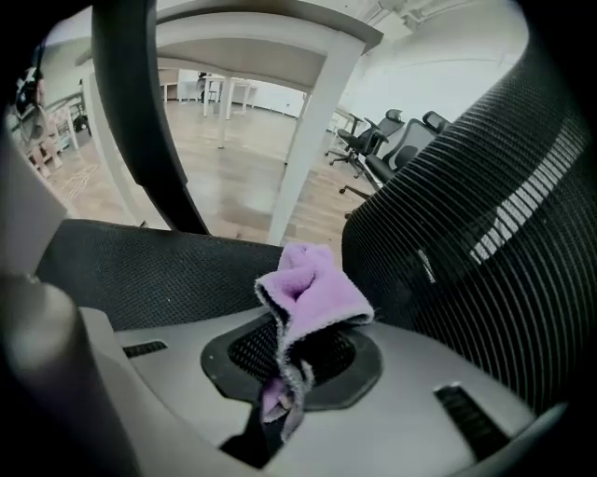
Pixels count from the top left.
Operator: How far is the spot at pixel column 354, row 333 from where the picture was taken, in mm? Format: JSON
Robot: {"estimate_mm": 64}
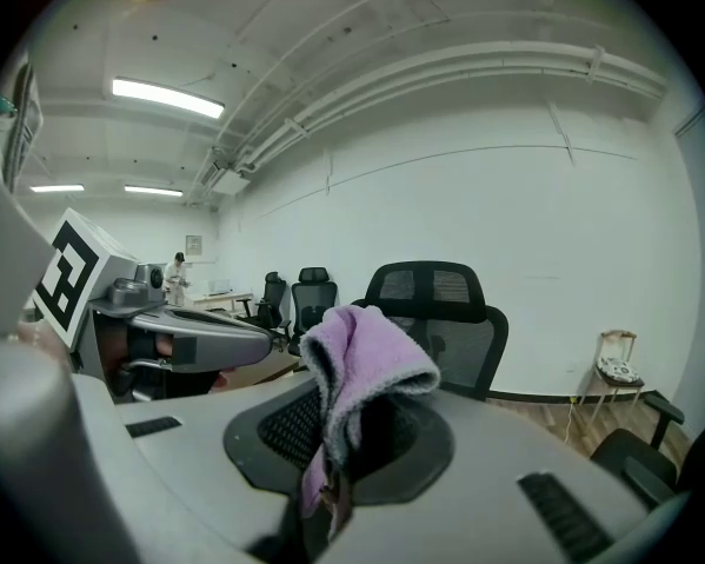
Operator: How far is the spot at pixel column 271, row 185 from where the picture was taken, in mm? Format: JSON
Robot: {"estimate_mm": 2694}
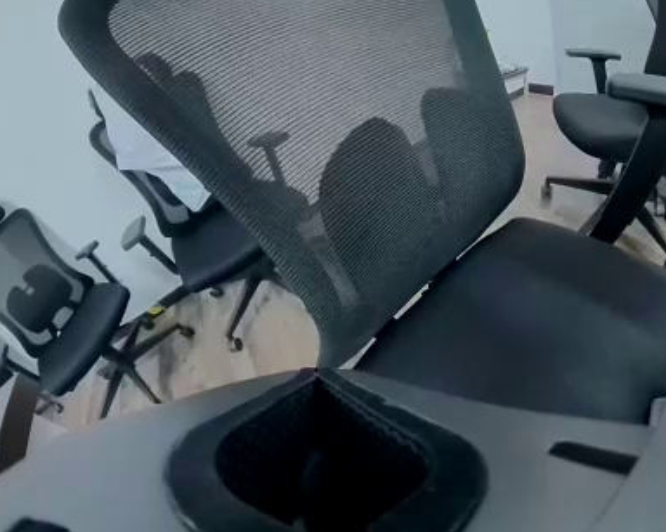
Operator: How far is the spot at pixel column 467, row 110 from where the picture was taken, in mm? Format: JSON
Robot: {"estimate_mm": 300}
